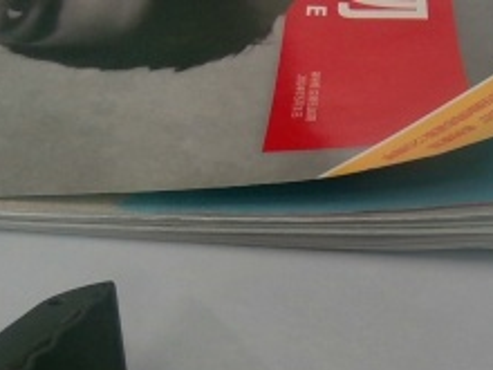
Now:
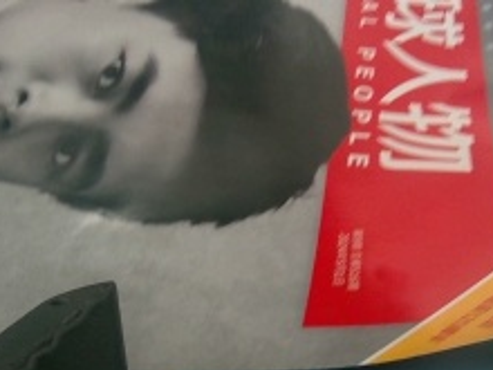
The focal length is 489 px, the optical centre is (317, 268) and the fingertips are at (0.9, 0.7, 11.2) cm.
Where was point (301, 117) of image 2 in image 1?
out of view
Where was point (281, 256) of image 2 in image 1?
[240, 95]
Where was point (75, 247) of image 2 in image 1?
[31, 92]
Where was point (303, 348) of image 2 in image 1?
[263, 168]
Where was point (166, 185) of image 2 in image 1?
[122, 35]
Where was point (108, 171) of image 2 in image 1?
[62, 24]
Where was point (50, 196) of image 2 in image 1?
[2, 47]
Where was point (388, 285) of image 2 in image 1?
[344, 117]
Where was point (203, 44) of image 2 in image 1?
out of view
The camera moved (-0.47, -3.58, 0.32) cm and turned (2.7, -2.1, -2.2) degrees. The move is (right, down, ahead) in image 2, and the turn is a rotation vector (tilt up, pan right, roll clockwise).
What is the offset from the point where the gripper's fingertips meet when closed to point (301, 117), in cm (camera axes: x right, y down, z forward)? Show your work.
Same point in image 1: out of view, so can't triangulate
Depth ~ 15.1 cm
Right of the camera = (x - centre x) * depth / focal length = (301 - 317) * 15.1 / 489 = -0.5 cm
Down from the camera = (y - centre y) * depth / focal length = (117 - 268) * 15.1 / 489 = -4.7 cm
From the fingertips = (right, down, depth) - fingertips = (-0.5, -4.7, 15.1) - (0.9, 0.7, 11.2) = (-1.4, -5.4, 3.9) cm
Between the fingers? no
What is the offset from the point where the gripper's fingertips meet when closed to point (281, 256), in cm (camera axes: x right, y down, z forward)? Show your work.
Same point in image 1: (240, 95)
Lens distortion: small
Corrected for the turn = (240, 95) rotated by (-2.7, 2.1, 2.2) degrees = (265, 119)
Parallax in y = 119 - 256 = -137 px
Pixels from centre = 119 - 268 = -149 px
Depth = (focal length * move down - pixels from centre * move ahead) / parallax = (489 * (-3.58) - (-149) * 0.32) / (-137) = (-1750.62 - (-47.68)) / (-137) = -1702.94 / (-137) = 12.4 cm
Right of the camera = (x - centre x) * depth / focal length = (281 - 317) * 12.4 / 489 = -0.9 cm
Down from the camera = (y - centre y) * depth / focal length = (256 - 268) * 12.4 / 489 = -0.3 cm
From the fingertips = (right, down, depth) - fingertips = (-0.9, -0.3, 12.4) - (0.9, 0.7, 11.2) = (-1.8, -1.0, 1.2) cm
Between the fingers? maybe
